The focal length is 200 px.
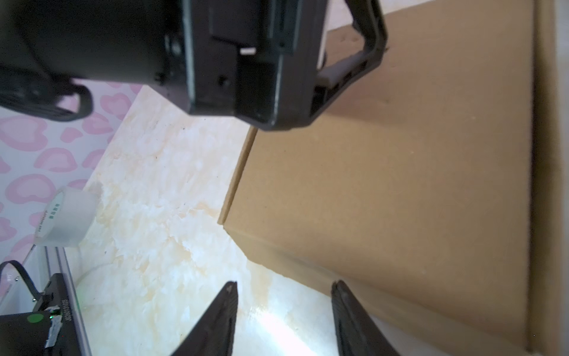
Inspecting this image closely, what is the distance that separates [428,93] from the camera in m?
0.102

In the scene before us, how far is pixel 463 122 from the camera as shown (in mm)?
91

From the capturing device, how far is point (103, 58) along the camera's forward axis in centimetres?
6.1

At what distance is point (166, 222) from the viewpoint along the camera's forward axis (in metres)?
0.254

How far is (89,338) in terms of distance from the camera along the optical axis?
255 millimetres

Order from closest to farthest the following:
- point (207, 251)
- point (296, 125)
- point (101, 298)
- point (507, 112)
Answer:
1. point (296, 125)
2. point (507, 112)
3. point (207, 251)
4. point (101, 298)

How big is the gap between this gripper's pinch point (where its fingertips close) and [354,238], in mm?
43

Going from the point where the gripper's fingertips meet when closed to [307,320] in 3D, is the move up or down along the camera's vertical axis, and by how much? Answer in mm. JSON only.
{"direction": "down", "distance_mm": 42}

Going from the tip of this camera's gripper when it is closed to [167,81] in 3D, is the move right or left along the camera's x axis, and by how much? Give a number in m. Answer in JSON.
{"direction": "left", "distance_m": 0.043}

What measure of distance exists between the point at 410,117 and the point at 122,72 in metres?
0.125

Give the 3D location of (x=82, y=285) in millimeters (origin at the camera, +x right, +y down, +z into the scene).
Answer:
(-310, 153, 307)

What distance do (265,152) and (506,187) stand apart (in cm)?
11.9

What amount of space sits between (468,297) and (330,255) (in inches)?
2.04

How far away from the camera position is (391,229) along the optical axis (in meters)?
0.091

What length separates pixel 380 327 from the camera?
119 mm

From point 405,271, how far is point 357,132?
2.70 inches

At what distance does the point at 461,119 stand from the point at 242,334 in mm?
194

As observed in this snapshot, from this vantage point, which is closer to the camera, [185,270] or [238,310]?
[238,310]

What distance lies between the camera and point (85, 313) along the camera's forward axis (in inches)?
10.94

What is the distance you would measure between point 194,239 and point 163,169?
139 millimetres

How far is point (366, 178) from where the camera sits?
103 mm

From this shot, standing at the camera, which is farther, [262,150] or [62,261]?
[62,261]

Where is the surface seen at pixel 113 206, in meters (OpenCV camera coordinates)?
(-0.292, 0.044, 0.342)

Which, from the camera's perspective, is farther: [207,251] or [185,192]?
[185,192]

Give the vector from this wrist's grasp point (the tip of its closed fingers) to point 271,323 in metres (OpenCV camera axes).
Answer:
(-0.007, 0.052, 0.056)

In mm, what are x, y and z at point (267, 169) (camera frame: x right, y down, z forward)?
(-10, -6, 135)

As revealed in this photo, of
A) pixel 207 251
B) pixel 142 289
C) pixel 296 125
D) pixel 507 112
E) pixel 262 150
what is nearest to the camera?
pixel 296 125
